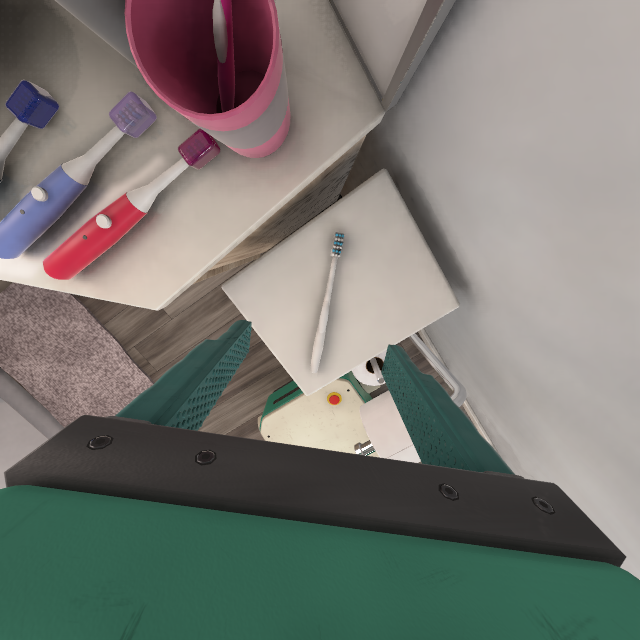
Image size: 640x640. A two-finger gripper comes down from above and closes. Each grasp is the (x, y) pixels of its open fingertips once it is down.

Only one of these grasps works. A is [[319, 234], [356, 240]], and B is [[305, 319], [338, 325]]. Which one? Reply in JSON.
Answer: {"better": "B", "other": "off_balance"}

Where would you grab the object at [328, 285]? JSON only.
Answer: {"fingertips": [[313, 303], [338, 308]]}

